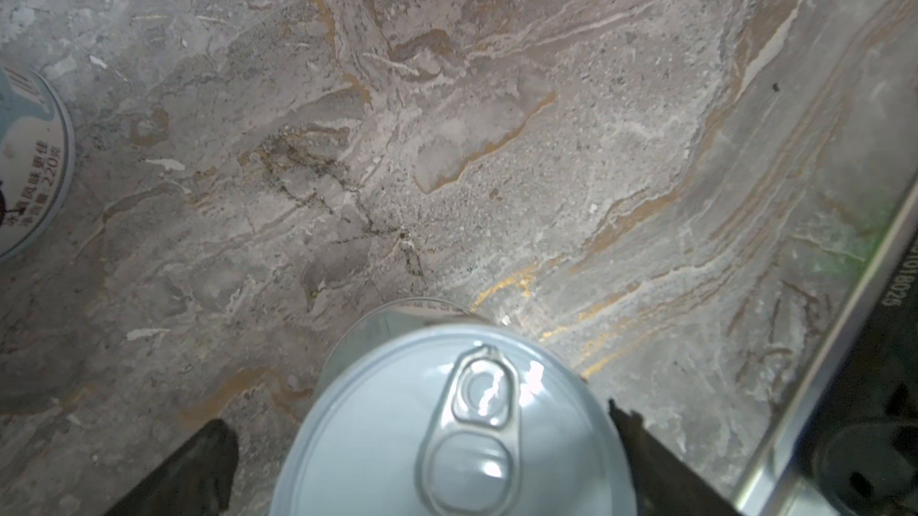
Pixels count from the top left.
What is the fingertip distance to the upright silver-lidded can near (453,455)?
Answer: 20mm.
